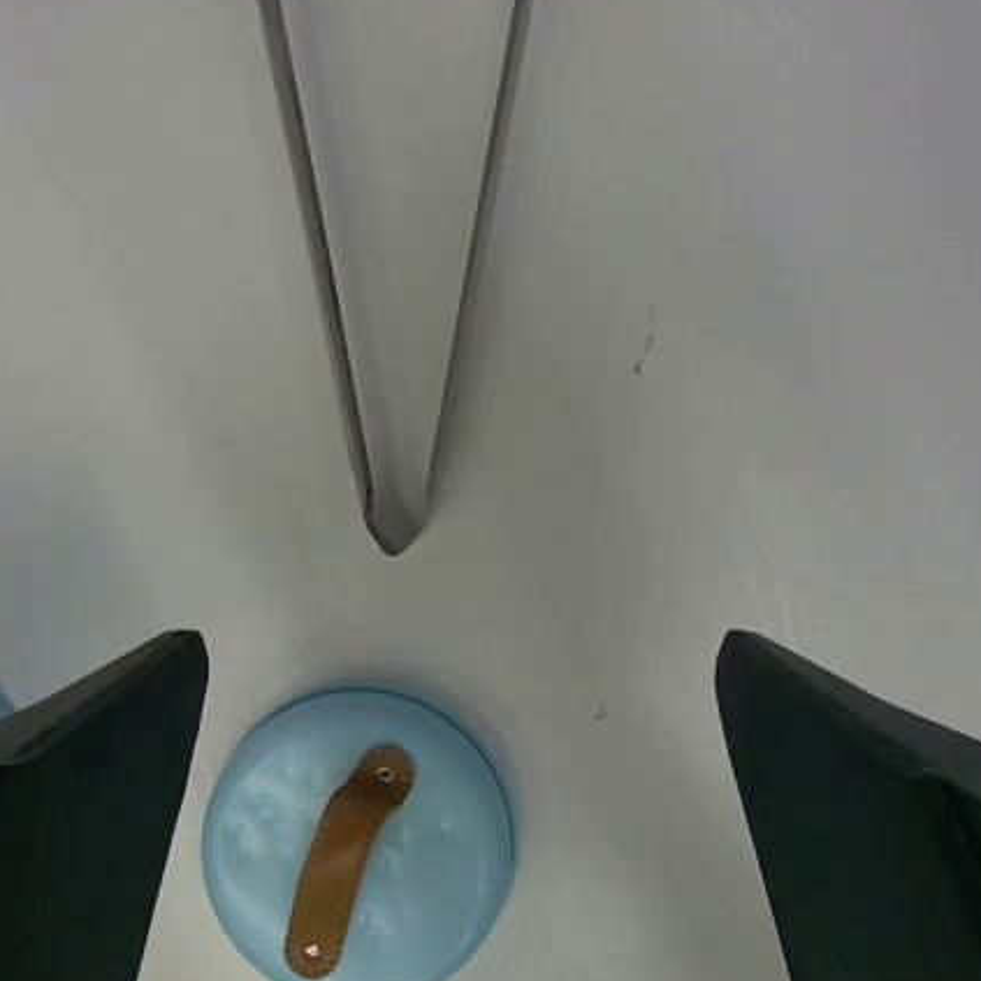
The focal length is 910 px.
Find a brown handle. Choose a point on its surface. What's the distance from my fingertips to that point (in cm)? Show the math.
Where the fingertips would meet: at (457, 655), depth ≈ 14.9 cm
Brown handle: at (379, 782), depth ≈ 29.6 cm
Ahead = object depth - fingertip depth = 29.6 - 14.9 = 14.7 cm
Right of the fingertips ≈ -2.7 cm
Down from the fingertips ≈ 6.1 cm
Straight-line distance = √(ahead² + right² + down²) = √(14.7² + (-2.7)² + 6.1²) = 16.1 cm
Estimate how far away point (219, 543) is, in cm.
32.6
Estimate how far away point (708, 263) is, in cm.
31.3
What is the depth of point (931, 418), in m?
0.308
